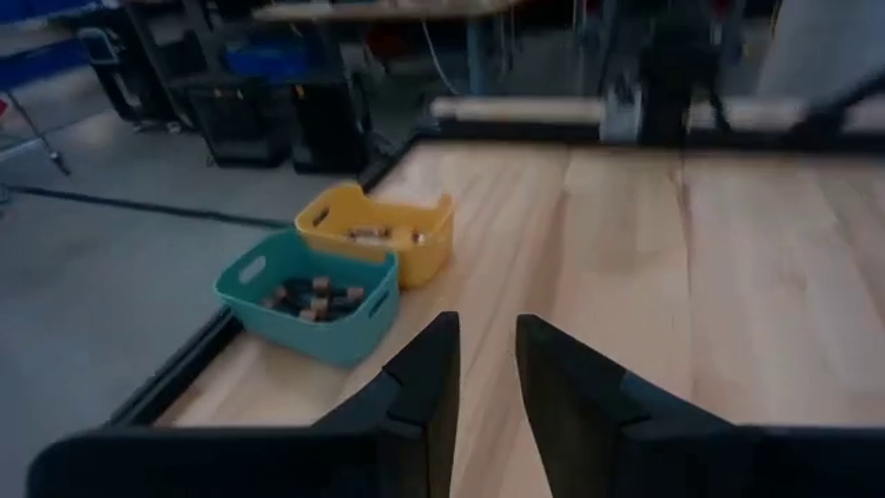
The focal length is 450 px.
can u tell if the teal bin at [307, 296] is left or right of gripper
left
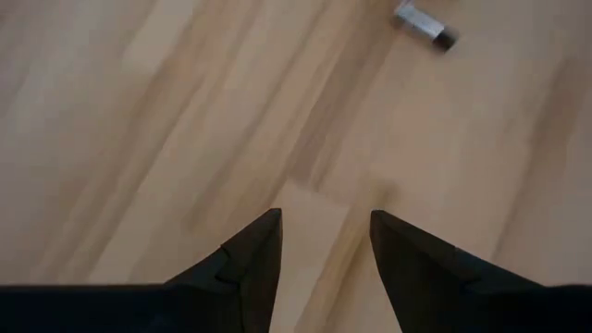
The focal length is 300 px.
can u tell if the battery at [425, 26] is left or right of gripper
right
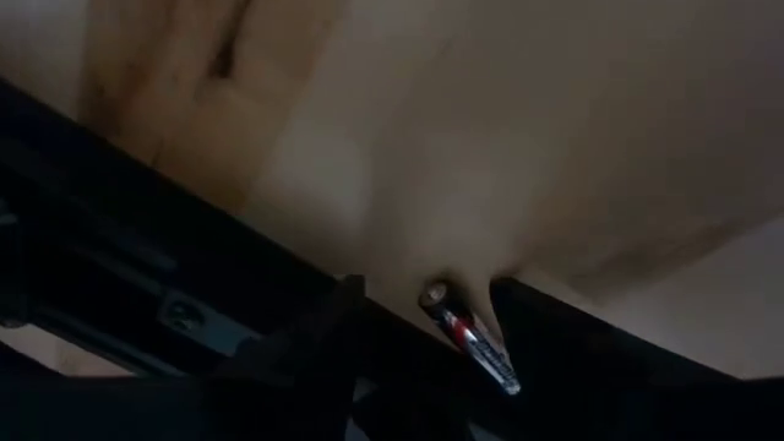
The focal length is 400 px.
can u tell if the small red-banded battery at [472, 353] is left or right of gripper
right
